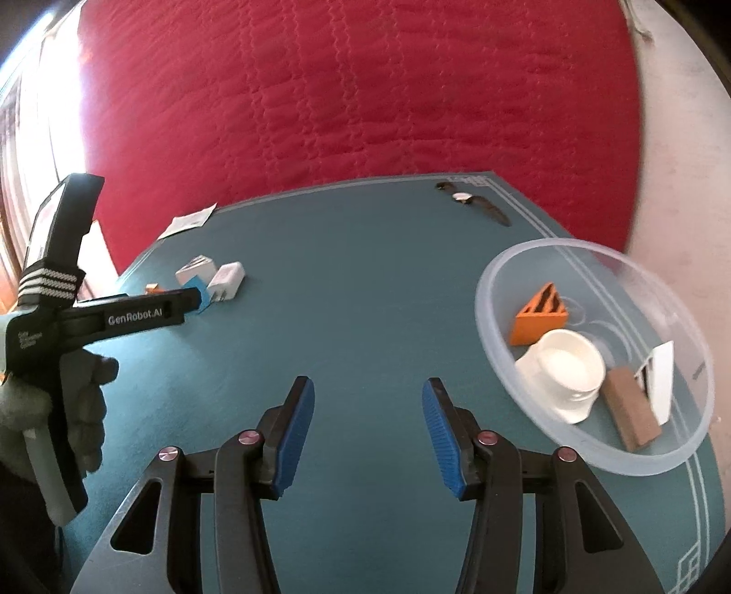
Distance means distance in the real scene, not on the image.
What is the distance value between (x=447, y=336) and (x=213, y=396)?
0.181 m

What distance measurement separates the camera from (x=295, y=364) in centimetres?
19.9

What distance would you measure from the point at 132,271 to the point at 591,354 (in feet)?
2.201

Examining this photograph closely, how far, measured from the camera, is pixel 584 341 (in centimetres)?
14.4

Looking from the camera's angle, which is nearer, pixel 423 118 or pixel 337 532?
pixel 337 532

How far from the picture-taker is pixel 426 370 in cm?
18.0

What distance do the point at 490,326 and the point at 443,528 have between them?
11.6cm

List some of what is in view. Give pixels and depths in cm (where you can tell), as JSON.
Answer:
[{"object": "white wedge", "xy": [659, 384]}, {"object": "orange wedge", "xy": [542, 317], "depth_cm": 15.9}, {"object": "wristwatch", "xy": [473, 201], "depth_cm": 38.3}, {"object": "clear plastic bowl", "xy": [502, 283]}, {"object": "white cup", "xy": [567, 369], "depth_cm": 13.4}, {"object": "brown block", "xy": [633, 411]}]

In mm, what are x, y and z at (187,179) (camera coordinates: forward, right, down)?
(551, -452, -327)

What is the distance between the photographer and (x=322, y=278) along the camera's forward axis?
0.280 meters

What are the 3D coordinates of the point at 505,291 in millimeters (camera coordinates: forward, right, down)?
(202, 108, -14)

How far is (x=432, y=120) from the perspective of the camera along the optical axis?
470 mm

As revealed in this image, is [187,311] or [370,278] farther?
[370,278]

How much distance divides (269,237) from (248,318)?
17.8 cm

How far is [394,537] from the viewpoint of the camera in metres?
0.103

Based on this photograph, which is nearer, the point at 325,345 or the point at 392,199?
the point at 325,345

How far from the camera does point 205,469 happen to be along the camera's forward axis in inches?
2.51

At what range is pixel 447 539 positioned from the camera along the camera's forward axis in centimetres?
9.8
